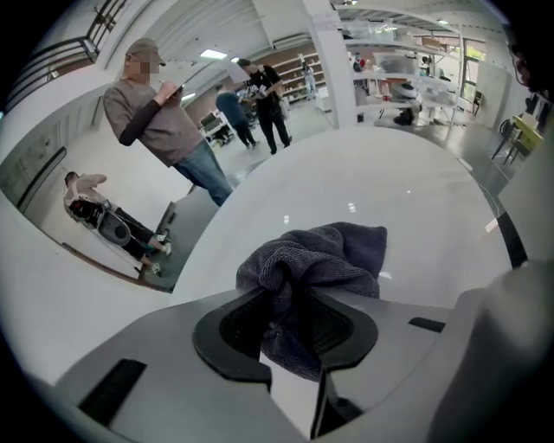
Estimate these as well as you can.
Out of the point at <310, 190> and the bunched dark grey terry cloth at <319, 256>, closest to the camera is the bunched dark grey terry cloth at <319, 256>.
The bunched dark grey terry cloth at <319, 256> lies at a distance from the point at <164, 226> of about 3106 millimetres.
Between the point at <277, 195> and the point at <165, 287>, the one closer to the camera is the point at <277, 195>.
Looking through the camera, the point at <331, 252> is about 101 millimetres away.
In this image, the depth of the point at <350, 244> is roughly 110 millimetres.
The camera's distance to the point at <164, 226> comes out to 2131 millimetres.
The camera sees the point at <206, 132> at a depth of 3661 millimetres.
